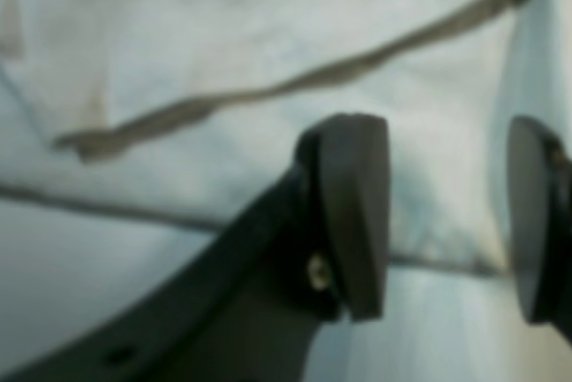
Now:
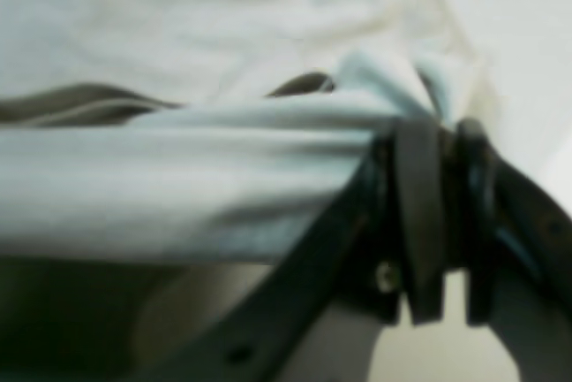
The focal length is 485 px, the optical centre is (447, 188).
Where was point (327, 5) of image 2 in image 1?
out of view
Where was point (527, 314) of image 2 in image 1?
on the gripper
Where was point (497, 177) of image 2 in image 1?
on the gripper
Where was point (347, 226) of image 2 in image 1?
on the gripper
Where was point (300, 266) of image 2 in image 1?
on the gripper
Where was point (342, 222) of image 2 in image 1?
on the gripper
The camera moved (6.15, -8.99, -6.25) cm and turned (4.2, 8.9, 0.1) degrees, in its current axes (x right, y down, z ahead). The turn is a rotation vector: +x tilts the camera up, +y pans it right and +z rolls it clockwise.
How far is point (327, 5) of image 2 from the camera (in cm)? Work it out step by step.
Match in image 1: out of view, so can't triangulate
Estimated depth ≈ 23.7 cm
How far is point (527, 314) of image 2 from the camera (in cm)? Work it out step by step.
Match in image 1: it moves with the camera, so can't triangulate
Estimated depth ≈ 8.0 cm
